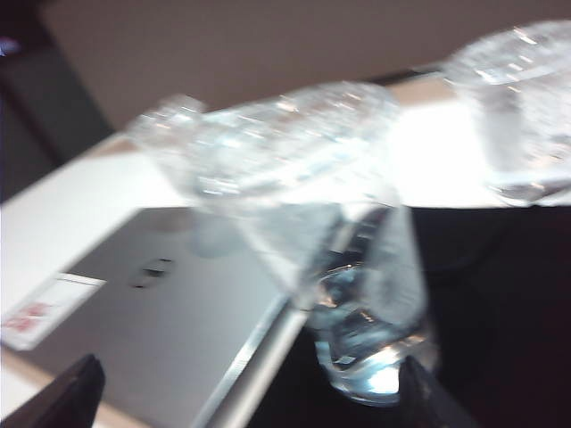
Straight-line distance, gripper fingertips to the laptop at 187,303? approx. 24.2 cm
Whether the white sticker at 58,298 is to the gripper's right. nope
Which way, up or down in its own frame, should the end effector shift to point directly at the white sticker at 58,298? down
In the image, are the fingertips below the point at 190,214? yep
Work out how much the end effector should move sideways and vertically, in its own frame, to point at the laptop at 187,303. left: 7.7 cm, then down: 15.0 cm
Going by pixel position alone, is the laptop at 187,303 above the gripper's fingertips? yep
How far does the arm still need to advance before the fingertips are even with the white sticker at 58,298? approx. 24.7 cm
